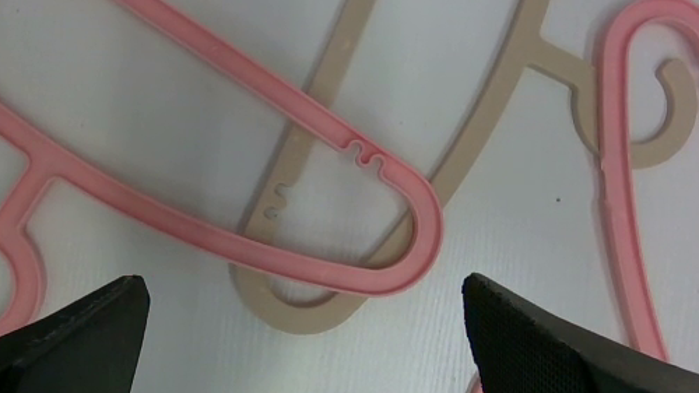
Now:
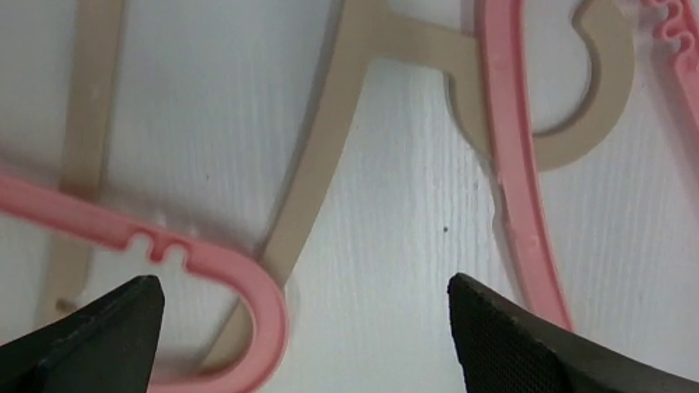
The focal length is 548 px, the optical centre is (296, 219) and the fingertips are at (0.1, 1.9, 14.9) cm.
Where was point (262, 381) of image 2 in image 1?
[413, 281]
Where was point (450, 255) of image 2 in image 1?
[559, 219]
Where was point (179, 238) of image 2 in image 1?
[382, 151]
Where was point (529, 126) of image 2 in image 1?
[627, 131]
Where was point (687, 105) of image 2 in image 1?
out of view
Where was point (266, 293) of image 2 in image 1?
[429, 212]
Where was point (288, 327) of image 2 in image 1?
[437, 247]
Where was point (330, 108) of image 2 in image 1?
[494, 93]
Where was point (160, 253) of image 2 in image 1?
[367, 159]
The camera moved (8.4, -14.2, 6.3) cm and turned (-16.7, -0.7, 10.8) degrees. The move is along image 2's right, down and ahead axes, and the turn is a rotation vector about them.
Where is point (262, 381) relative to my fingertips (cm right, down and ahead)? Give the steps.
Match in image 1: (413, 281)
Lens distortion: small
Corrected for the turn = (413, 281) rotated by (16.7, 0.7, -10.8) degrees = (416, 96)
Shift in y = 96 − 381 = -285 px
Pixels from centre = 96 − 219 = -123 px
Depth = (focal length × move down − pixels from centre × move ahead) / shift = (548 × (-14.2) − (-123) × 6.3) / (-285) = (-7781.6 − (-774.9)) / (-285) = -7006.7 / (-285) = 24.6 cm
Right of the camera = (x − centre x) × depth / focal length = (262 − 296) × 24.6 / 548 = -1.5 cm
Down from the camera = (y − centre y) × depth / focal length = (381 − 219) × 24.6 / 548 = 7.3 cm
Offset = (right, down, depth) − fingertips = (-1.5, 7.3, 24.6) − (0.1, 1.9, 14.9) = (-1.6, 5.4, 9.7) cm
Between the fingers? no
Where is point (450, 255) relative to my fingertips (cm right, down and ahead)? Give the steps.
Match in image 1: (559, 219)
Lens distortion: small
Corrected for the turn = (559, 219) rotated by (16.7, 0.7, -10.8) degrees = (562, 0)
Shift in y = 0 − 255 = -255 px
Pixels from centre = 0 − 219 = -219 px
Depth = (focal length × move down − pixels from centre × move ahead) / shift = (548 × (-14.2) − (-219) × 6.3) / (-255) = (-7781.6 − (-1379.7)) / (-255) = -6401.9 / (-255) = 25.1 cm
Right of the camera = (x − centre x) × depth / focal length = (450 − 296) × 25.1 / 548 = 7.1 cm
Down from the camera = (y − centre y) × depth / focal length = (255 − 219) × 25.1 / 548 = 1.6 cm
Offset = (right, down, depth) − fingertips = (7.1, 1.6, 25.1) − (0.1, 1.9, 14.9) = (7.0, -0.3, 10.2) cm
Between the fingers? no
